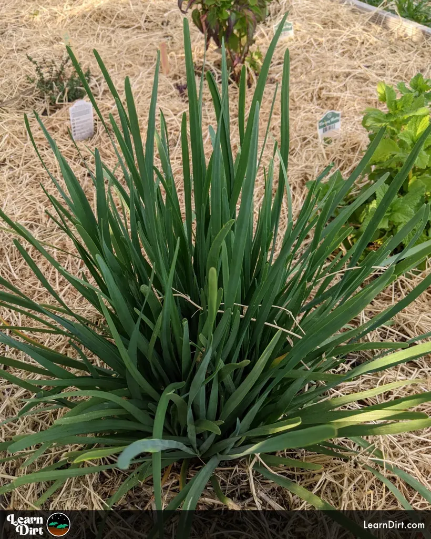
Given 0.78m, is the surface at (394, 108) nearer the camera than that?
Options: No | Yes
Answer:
No
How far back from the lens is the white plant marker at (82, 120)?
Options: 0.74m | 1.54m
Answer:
1.54m
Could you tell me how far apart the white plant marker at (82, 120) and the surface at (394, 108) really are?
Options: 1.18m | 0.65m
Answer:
0.65m
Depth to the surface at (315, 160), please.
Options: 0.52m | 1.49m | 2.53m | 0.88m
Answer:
1.49m
